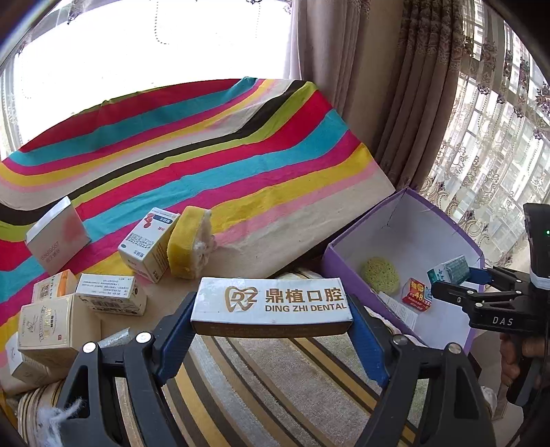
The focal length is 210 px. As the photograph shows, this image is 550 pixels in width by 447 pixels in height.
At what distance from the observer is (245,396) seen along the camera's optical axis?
101 mm

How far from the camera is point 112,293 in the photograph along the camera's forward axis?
0.142m

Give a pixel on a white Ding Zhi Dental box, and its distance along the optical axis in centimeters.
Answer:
(272, 304), 9.4 centimeters

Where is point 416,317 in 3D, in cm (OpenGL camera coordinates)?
(22.9, -12.5, -26.0)

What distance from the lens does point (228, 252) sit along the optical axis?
9.03 inches

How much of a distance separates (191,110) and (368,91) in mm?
673

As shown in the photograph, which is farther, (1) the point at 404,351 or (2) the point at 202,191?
(2) the point at 202,191

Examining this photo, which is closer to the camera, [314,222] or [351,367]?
[351,367]

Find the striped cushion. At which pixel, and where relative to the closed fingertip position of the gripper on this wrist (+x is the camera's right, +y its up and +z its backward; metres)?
(275, 385), offset (0.003, -0.054, 0.025)

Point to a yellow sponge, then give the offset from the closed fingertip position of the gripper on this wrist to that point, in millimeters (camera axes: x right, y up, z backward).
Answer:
(189, 247), offset (-68, 27, -38)

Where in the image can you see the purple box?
[347, 261]

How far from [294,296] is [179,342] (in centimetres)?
5.7

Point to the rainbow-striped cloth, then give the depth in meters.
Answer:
[206,165], 0.362 meters

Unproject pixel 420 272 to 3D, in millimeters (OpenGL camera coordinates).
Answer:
(316, -73, -367)

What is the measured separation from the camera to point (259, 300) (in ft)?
0.311

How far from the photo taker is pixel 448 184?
77.0 cm

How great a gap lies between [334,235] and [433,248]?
304 millimetres

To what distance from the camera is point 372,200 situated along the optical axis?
33.5 centimetres

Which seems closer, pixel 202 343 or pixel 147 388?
pixel 147 388

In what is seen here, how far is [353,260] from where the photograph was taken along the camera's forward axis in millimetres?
372

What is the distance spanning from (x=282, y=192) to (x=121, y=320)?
273 mm

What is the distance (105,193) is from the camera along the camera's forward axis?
289 millimetres
